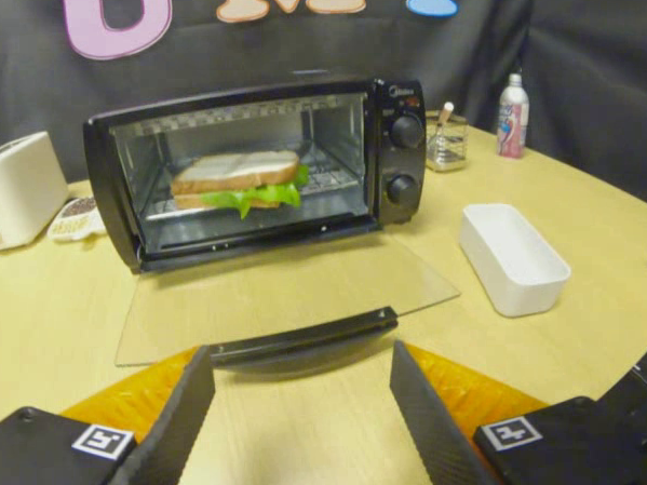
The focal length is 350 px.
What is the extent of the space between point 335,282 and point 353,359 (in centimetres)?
10.2

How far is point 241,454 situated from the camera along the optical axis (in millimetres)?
185

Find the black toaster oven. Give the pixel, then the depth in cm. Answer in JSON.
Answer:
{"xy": [253, 167], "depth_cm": 33.8}

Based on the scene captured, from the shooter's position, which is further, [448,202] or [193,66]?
[193,66]

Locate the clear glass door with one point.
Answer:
[274, 291]

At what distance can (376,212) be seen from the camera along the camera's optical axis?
39.1 centimetres

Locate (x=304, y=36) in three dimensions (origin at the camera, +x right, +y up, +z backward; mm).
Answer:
(-37, 521, -657)

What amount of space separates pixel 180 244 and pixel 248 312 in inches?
4.42

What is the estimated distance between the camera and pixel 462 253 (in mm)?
374

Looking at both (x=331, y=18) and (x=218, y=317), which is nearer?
(x=218, y=317)

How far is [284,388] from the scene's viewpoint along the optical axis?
237mm

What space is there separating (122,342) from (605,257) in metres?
0.54

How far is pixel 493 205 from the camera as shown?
14.70 inches

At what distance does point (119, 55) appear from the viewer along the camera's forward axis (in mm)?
573

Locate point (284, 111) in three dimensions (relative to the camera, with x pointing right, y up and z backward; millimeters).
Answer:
(-34, 135, -298)

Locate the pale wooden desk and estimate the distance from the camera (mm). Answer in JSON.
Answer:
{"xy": [577, 329], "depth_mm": 254}

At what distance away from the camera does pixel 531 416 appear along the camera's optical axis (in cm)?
7.4

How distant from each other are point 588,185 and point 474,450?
0.67 m

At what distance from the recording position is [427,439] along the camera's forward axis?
9.5 cm

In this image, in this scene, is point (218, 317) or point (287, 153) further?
point (287, 153)
